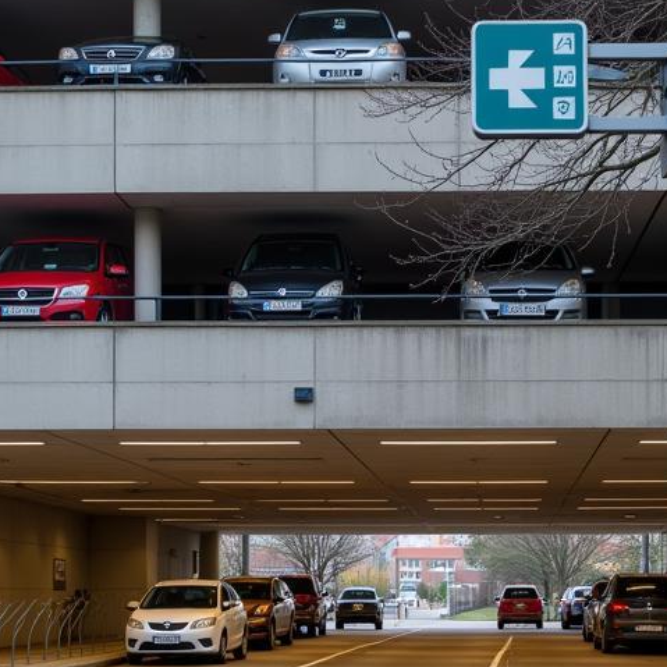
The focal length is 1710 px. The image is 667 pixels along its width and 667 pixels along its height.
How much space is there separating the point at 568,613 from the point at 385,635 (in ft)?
38.7

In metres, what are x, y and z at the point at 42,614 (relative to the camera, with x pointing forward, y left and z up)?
(35.95, 6.15, -5.95)

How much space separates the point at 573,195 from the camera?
14.8m

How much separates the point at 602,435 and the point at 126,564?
79.4ft

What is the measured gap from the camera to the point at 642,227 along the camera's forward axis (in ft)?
98.4

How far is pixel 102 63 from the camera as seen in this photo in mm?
27719

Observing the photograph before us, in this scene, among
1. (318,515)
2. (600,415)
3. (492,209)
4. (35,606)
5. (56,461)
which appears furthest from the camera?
(318,515)

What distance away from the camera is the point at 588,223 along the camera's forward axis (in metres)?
30.3

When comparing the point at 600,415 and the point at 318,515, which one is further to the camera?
the point at 318,515

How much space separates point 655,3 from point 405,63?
46.6ft

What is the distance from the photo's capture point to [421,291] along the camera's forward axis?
3996 centimetres

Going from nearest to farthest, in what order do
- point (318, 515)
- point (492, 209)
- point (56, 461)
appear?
point (492, 209), point (56, 461), point (318, 515)

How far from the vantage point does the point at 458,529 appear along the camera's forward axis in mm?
65349

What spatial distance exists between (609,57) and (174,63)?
65.0ft

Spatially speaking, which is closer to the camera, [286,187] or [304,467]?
[286,187]

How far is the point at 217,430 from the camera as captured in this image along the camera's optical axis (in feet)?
86.8

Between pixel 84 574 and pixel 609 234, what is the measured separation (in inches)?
851

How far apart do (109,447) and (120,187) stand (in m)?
4.55

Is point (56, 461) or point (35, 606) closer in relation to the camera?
point (56, 461)

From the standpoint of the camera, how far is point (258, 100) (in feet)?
88.9

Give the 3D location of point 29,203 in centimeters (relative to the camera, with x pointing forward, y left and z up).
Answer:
(2817, 501, 214)

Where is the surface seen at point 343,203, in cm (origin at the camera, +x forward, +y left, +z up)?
(2831, -16, 214)

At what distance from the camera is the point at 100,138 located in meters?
27.2
